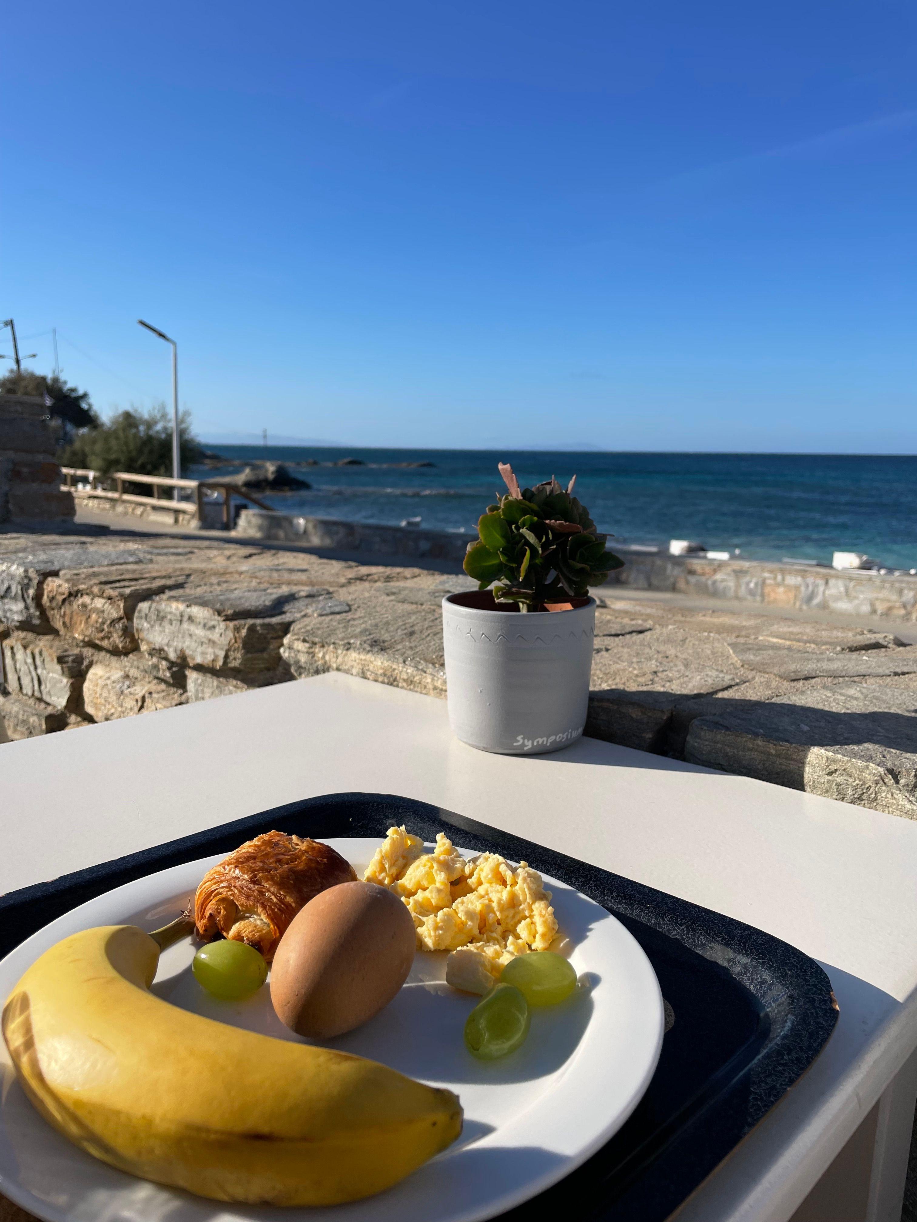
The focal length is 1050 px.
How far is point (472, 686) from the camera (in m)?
0.65
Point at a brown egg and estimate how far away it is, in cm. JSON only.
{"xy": [341, 959], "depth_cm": 35.2}
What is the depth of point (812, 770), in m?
0.60
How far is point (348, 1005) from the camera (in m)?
0.35
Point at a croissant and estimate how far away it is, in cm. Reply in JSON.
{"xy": [265, 889], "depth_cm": 40.1}
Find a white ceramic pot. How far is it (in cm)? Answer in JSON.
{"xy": [516, 673], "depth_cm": 63.1}
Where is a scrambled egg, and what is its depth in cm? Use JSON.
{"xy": [466, 898], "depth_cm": 41.3}
